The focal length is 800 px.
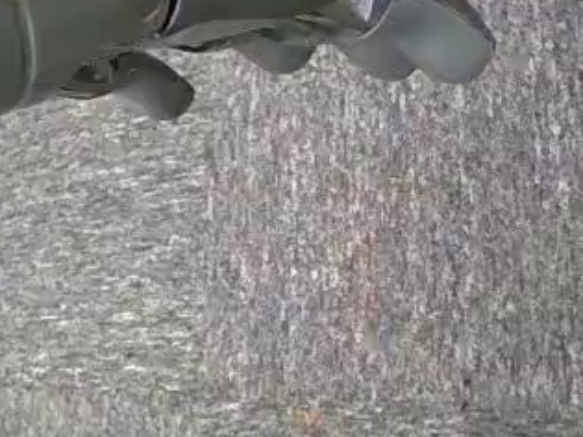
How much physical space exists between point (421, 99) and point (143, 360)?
37.0cm

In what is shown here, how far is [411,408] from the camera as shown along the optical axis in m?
0.628

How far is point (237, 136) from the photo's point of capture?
30.22 inches

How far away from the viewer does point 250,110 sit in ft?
2.510

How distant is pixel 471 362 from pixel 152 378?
1.069 feet

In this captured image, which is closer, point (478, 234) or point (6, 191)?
point (478, 234)

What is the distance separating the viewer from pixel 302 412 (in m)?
0.681

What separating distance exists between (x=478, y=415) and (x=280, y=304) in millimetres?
204

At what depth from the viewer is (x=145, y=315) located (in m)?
0.796

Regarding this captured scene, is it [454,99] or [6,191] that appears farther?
[6,191]

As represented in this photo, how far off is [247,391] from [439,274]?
0.689ft

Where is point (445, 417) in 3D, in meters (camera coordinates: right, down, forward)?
(0.120, 0.156, 0.613)

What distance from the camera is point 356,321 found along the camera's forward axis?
667mm

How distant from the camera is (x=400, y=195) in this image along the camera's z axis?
666 mm

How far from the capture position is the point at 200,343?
75.1 centimetres

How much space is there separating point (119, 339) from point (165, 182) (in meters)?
0.168

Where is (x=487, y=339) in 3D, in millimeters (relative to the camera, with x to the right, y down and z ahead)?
(151, 94, 606)

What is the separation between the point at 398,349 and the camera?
64.4cm

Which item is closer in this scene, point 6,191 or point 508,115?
point 508,115

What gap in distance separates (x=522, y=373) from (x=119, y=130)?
493 millimetres

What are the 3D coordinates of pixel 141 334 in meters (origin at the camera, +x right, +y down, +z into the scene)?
(-0.151, 0.117, 0.794)
